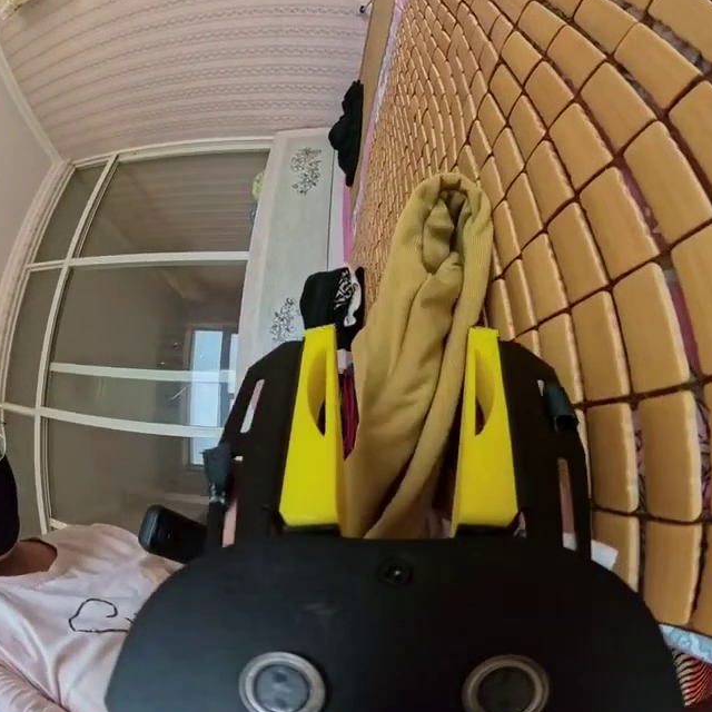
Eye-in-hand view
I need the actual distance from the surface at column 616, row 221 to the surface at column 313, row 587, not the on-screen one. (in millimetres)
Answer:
139 mm
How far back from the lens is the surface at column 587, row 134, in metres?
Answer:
0.084 m
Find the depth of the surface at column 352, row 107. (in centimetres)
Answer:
130.0 cm
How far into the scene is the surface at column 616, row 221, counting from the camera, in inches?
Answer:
3.2 in
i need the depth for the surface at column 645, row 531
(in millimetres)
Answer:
67 mm
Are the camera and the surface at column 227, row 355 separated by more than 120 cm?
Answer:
yes
